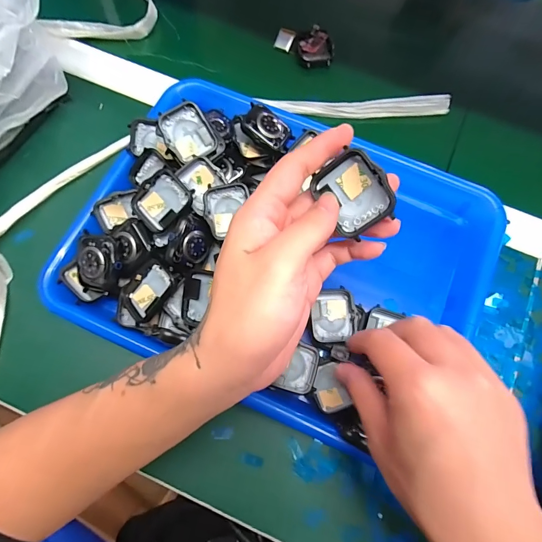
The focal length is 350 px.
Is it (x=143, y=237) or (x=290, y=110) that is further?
(x=290, y=110)

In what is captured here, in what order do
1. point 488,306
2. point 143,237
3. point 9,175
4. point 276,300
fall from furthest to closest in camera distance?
point 9,175, point 488,306, point 143,237, point 276,300

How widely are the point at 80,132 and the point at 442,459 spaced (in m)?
0.42

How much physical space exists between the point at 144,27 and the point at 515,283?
1.506 ft

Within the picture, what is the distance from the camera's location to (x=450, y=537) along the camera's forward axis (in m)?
0.16

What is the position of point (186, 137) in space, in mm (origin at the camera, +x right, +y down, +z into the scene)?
(-71, -112, 298)

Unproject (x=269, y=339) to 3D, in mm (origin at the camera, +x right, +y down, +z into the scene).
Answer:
(-1, 33, 165)

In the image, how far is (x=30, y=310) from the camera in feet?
1.02

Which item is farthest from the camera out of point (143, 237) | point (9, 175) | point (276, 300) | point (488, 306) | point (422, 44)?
point (422, 44)

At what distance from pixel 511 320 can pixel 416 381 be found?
0.613 ft

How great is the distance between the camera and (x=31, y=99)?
33.0 centimetres

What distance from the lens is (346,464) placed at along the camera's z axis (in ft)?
0.88

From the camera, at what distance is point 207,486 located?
10.07 inches

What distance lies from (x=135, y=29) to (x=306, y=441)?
1.465ft

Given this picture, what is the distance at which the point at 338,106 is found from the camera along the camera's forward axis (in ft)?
1.21

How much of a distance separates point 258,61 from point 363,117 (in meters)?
2.39

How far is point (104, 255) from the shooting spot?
0.27 meters

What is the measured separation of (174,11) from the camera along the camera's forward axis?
2188mm

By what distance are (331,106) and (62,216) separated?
288 mm

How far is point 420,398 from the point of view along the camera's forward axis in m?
0.17

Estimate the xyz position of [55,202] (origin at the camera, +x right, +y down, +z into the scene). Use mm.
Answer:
(-203, -64, 333)

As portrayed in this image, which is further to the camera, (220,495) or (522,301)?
(522,301)
